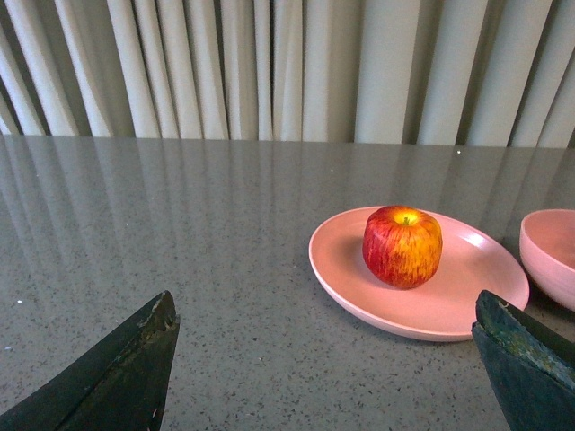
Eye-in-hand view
To keep the apple in the shot while discarding one half, left or right, which half goes? left
To push the apple out of the shot without it ever being centred, should the camera turn right or left? left
